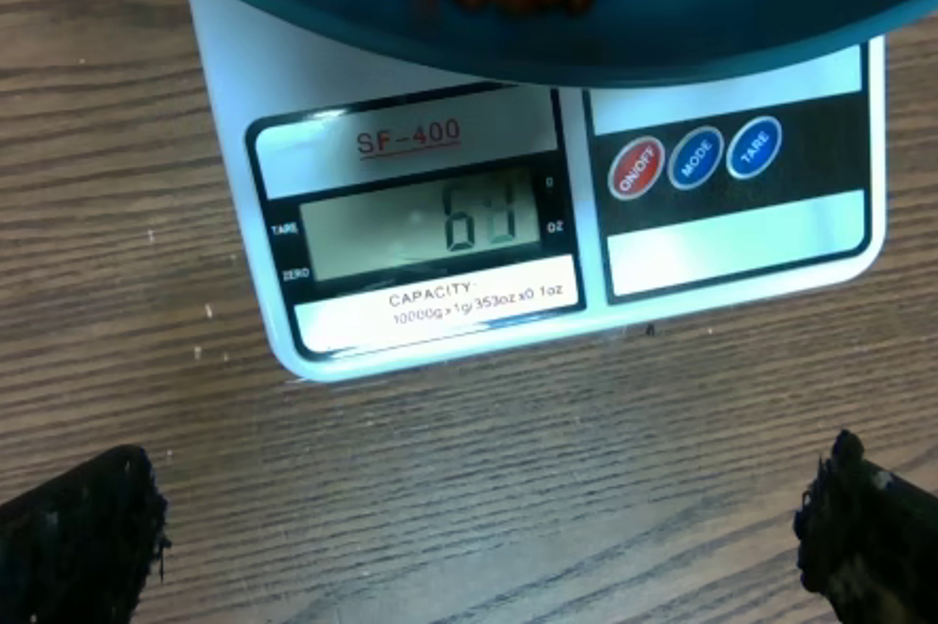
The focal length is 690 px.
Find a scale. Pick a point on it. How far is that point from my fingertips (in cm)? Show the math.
Where the fingertips would meet: pixel (491, 488), depth ≈ 9.5 cm
Scale: pixel (479, 214), depth ≈ 15.7 cm
Ahead = object depth − fingertip depth = 15.7 − 9.5 = 6.2 cm
Right of the fingertips ≈ -0.3 cm
Down from the fingertips ≈ -4.1 cm
Total distance = √(ahead² + right² + down²) = √(6.2² + (-0.3)² + (-4.1)²) = 7.4 cm
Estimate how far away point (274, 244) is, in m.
0.153
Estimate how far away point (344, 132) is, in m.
0.149
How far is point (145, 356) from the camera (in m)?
0.170
